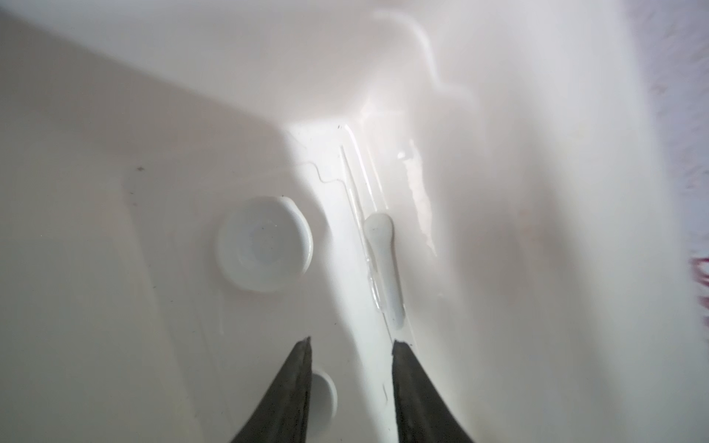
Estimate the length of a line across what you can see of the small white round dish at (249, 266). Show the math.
True span ~ 7.4 cm
Edge pixels: (215, 244), (312, 244)
Apparent span = 312 - 215 = 97 px
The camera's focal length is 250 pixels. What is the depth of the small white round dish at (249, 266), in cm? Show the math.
Distance = focal length * true span / apparent span = 250 * 7.4 / 97 = 19.1 cm
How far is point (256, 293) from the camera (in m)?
0.196
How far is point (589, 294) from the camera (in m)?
0.102
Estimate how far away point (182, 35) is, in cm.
10.1
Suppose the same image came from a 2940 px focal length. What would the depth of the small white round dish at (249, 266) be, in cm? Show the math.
Distance = focal length * true span / apparent span = 2940 * 7.4 / 97 = 224.3 cm
